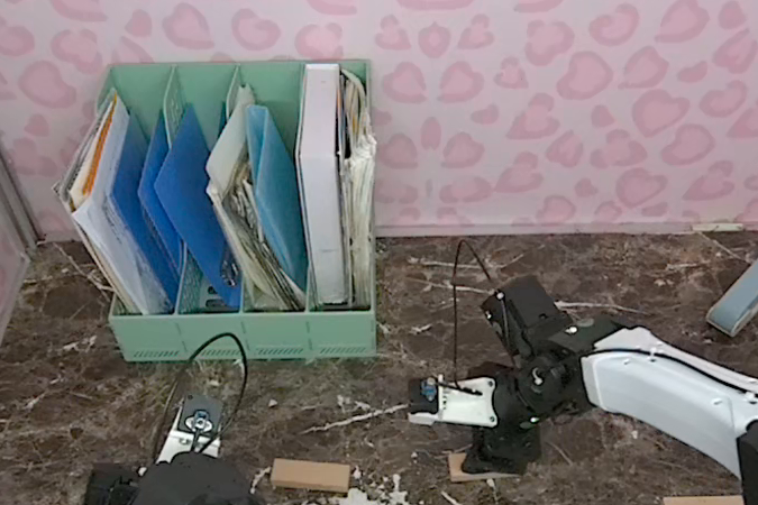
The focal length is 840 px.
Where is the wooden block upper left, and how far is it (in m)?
(319, 476), 0.986 m
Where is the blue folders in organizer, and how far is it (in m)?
(171, 208), 1.008 m
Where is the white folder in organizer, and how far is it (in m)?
(321, 175), 0.961 m
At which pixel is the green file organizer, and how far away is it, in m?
(216, 210), 0.973 m
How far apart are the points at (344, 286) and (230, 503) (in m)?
0.563
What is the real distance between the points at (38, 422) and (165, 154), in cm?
36.7
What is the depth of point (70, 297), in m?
1.174
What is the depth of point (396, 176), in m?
1.216
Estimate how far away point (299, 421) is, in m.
1.038
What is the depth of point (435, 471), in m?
0.987
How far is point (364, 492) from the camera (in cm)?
97.2
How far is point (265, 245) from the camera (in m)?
0.999
